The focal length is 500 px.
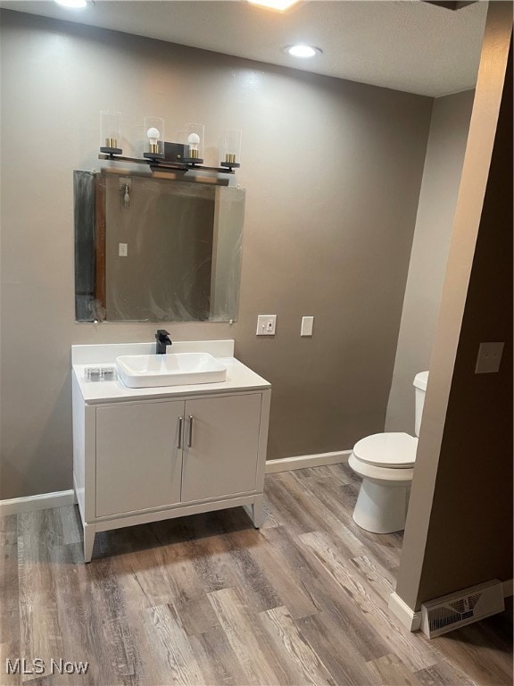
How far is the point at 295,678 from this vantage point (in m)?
1.78

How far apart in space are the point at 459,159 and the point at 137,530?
8.76 ft

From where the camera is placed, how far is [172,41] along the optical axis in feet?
7.76

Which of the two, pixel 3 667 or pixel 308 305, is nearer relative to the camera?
pixel 3 667

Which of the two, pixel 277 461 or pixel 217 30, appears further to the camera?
pixel 277 461

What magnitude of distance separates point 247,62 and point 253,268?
1.04 m

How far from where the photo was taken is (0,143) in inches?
86.7

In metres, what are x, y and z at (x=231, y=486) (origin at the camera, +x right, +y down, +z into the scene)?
(-0.13, 0.72, 2.51)

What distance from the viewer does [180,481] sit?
2387 mm

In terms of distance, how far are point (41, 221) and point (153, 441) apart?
1.15 meters

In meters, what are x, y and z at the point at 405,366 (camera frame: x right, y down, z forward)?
(0.98, 0.16, 3.32)

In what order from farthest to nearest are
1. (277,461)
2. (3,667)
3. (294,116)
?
(277,461), (294,116), (3,667)

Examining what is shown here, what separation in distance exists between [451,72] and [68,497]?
2949 millimetres

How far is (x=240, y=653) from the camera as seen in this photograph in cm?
187

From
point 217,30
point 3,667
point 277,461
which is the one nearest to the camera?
point 3,667

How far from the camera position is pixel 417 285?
10.5ft

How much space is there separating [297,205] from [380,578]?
197 centimetres

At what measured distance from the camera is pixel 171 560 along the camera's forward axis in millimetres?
2346

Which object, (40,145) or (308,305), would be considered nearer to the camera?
(40,145)

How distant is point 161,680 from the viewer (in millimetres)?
1729

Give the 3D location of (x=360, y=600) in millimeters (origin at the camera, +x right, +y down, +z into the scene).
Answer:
(446, 1114, 2174)

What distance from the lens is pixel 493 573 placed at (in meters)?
2.18

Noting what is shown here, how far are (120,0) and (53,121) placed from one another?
1.95ft
